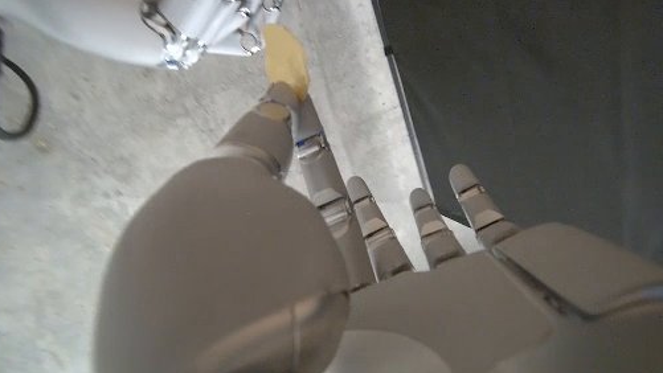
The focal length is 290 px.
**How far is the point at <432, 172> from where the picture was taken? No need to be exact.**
1.02 m

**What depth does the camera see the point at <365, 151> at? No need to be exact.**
1.07 m

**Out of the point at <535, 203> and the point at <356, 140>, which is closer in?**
the point at <535, 203>

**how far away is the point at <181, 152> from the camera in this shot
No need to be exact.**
0.77 m

